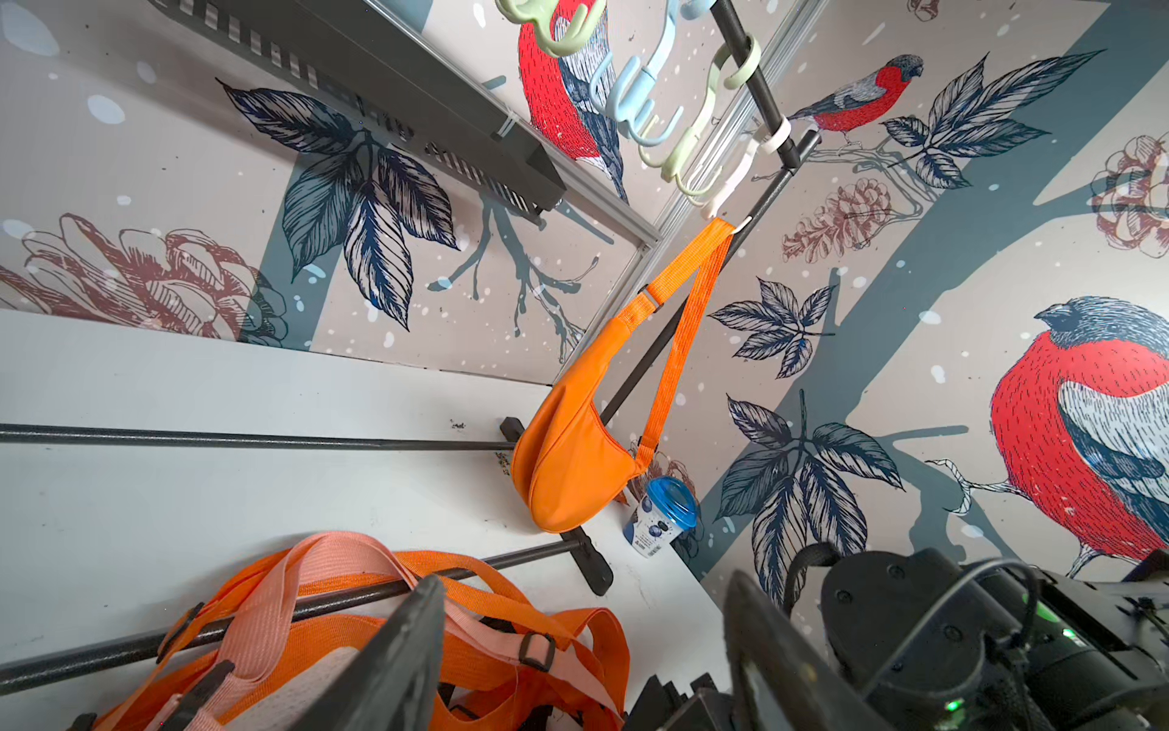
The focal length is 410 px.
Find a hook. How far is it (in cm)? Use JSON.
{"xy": [566, 47], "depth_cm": 25.9}
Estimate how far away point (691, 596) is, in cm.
68.4
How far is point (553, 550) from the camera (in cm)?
57.3
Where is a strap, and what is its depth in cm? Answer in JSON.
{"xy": [712, 242], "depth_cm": 46.7}
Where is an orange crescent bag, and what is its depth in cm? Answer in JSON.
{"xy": [574, 468], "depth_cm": 48.8}
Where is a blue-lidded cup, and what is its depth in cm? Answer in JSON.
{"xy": [663, 516], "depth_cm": 66.2}
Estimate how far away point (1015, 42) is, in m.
0.566
